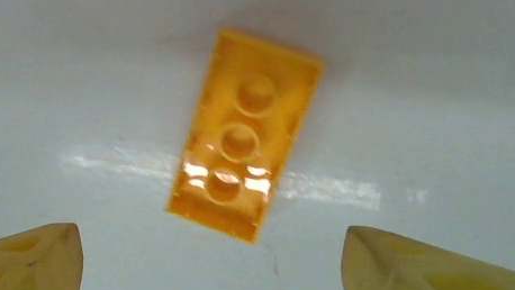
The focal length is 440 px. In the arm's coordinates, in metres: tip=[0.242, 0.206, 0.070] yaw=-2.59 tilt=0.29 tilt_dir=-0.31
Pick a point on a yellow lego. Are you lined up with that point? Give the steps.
Yellow lego: at (260, 83)
Where the gripper would land: (241, 161)
Error right in the image: about 0.005 m
Error up in the image: about 0.025 m
Image right, in the arm's axes = (cos(yaw), sin(yaw)) = (cos(-2.59), sin(-2.59)) = (-0.852, -0.524)
Image up, in the arm's axes = (-sin(yaw), cos(yaw)) = (0.524, -0.852)
Move = error right * image right + error up * image up = 0.005 * (-0.852, -0.524) + 0.025 * (0.524, -0.852) = (0.009, -0.024) m
Target = tip + move = (0.242, 0.206) + (0.009, -0.024) = (0.251, 0.182) m
Length of the move = sqrt(0.009^2 + (-0.024)^2) = 0.026 m
Lined up (within 0.02 m)? 0.026 >= 0.02, so no
